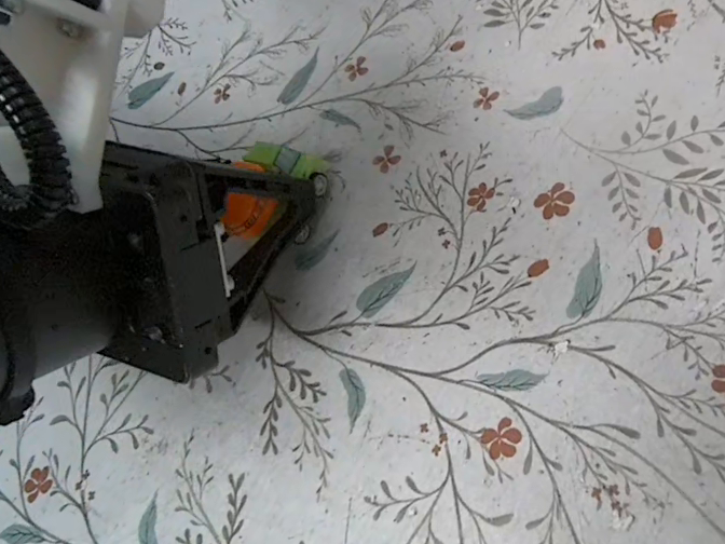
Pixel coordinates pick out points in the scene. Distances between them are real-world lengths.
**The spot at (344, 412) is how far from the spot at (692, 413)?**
around 14.4 centimeters

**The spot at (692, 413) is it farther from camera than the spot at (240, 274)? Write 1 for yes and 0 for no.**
0

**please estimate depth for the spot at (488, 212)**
around 31.5 centimeters

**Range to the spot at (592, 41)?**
around 32.2 centimeters

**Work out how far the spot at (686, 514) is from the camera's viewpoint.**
around 22.1 centimeters

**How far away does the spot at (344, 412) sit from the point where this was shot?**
around 31.5 centimeters

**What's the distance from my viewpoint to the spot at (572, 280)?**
around 28.0 centimeters

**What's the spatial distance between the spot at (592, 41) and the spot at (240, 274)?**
around 18.2 centimeters

